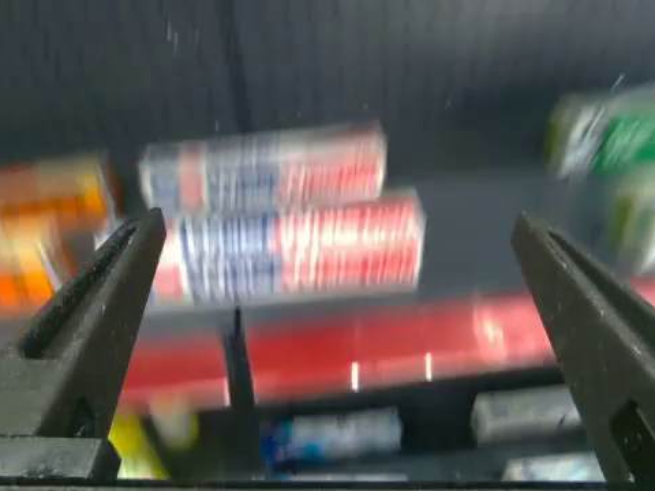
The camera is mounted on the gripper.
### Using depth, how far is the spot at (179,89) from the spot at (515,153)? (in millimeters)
351 millimeters

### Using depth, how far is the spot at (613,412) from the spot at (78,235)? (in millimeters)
392 millimeters

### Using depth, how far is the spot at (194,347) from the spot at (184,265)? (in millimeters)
53 millimeters

